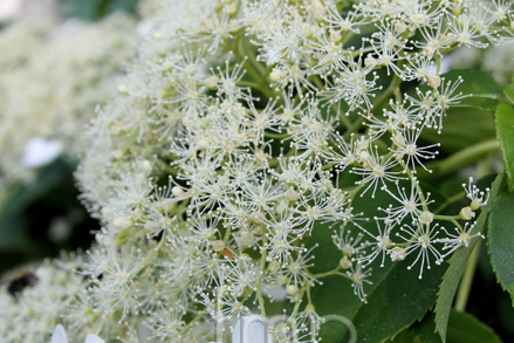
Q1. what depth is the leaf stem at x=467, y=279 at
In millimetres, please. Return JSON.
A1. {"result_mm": 391}

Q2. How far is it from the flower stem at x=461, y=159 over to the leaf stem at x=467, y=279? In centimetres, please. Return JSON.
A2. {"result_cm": 4.6}

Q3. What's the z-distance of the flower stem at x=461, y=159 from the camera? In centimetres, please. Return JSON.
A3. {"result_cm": 38.2}

